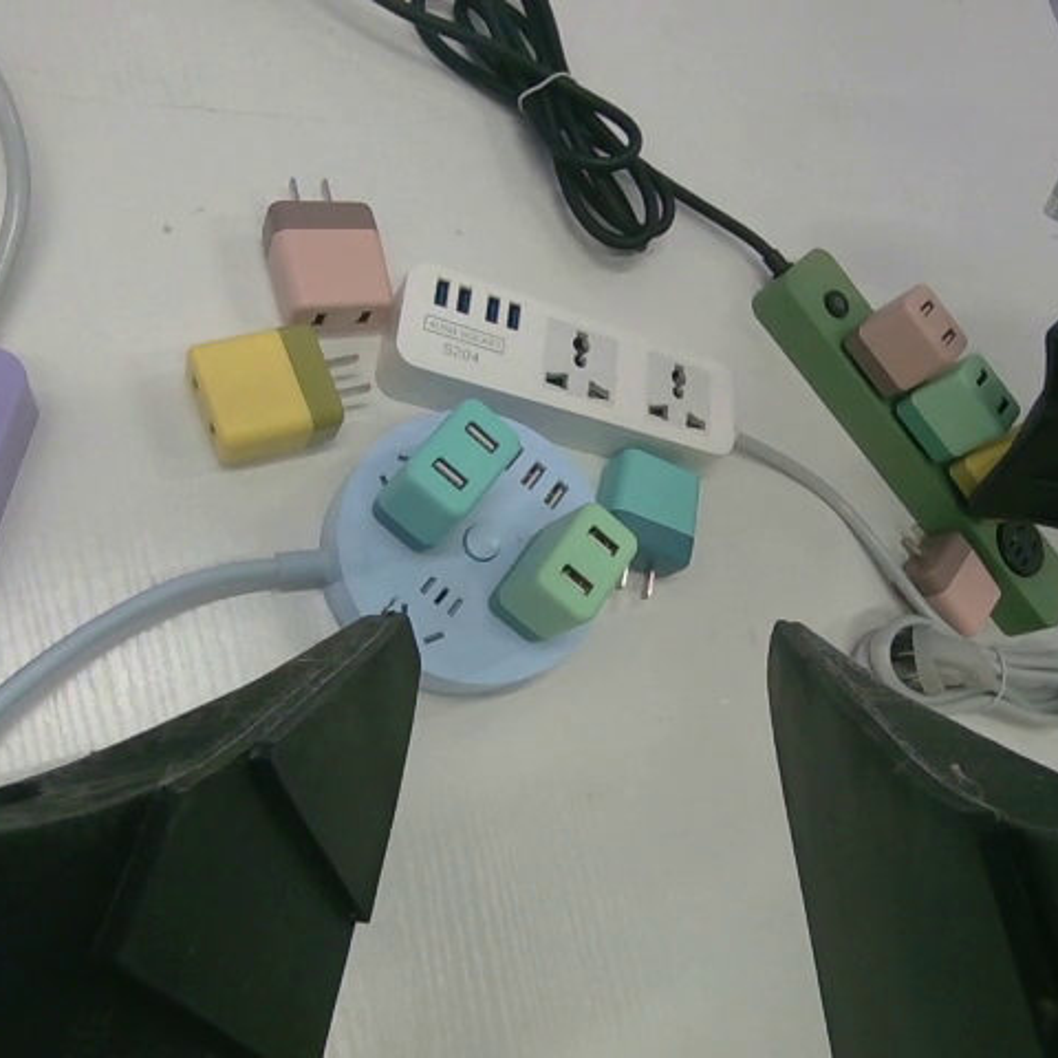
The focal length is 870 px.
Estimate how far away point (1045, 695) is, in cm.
46.3
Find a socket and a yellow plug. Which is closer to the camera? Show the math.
Socket: pixel (589, 384), depth ≈ 36.6 cm
Yellow plug: pixel (265, 391), depth ≈ 30.4 cm
Depths: 30.4 < 36.6
Closer to the camera: yellow plug
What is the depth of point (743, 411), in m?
0.443
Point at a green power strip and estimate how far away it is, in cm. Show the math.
Location: (810, 307)
Opposite edges: (785, 274), (1056, 624)
Size in the image = √((1056 − 785)² + (624 − 274)²) = 443 px
Physical size ≈ 24.2 cm
Depth = focal length × physical size ÷ size in the image = 870 × 24.2 ÷ 443 = 47.5 cm
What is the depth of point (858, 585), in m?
0.449
